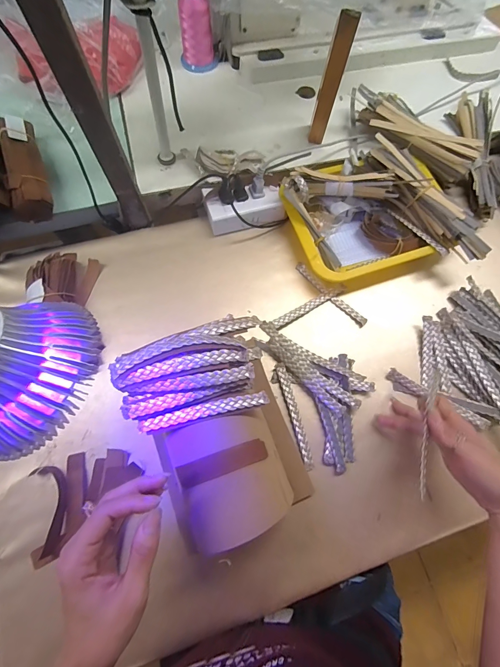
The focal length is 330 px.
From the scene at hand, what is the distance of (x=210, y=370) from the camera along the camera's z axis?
31.9 cm

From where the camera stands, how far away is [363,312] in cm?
48.7

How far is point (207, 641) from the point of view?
0.36m

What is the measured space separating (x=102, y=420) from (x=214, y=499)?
20.1 centimetres

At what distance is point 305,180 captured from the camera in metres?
0.47

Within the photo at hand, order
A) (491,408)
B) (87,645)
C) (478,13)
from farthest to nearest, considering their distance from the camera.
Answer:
(478,13) → (491,408) → (87,645)

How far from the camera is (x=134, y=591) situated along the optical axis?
24.7cm

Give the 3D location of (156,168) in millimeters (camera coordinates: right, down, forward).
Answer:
(-148, -262, 511)

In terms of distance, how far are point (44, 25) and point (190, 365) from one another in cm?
31.1

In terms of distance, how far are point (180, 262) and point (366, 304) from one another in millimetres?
293

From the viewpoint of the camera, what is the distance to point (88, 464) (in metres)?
0.41

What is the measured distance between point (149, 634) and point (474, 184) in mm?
759

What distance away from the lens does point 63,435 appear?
421 millimetres

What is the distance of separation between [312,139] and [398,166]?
14.9cm

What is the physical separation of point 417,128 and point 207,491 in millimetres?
596

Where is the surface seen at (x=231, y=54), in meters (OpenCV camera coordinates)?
(-0.034, -0.514, 0.577)

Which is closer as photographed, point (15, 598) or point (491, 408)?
point (15, 598)

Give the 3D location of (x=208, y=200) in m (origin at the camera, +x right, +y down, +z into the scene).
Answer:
(-0.063, -0.206, 0.496)

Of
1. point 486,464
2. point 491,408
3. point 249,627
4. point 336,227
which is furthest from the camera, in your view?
point 336,227

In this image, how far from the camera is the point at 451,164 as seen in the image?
0.51m

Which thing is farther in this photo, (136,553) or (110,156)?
(110,156)

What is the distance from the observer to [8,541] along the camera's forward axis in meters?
0.39

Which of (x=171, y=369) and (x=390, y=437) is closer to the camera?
(x=171, y=369)
